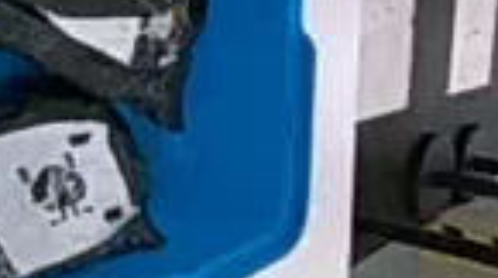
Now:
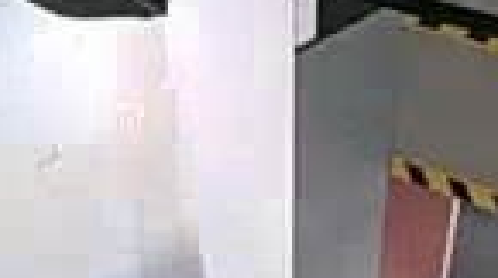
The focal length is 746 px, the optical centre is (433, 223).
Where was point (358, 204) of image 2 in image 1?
out of view
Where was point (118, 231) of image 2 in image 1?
out of view
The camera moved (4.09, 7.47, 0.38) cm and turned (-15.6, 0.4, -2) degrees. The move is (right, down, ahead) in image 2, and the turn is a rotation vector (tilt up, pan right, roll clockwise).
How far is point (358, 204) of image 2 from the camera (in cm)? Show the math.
Same point in image 1: out of view, so can't triangulate
Depth ≈ 285.8 cm
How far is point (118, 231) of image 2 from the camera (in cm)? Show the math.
Same point in image 1: out of view, so can't triangulate
Depth ≈ 53.6 cm
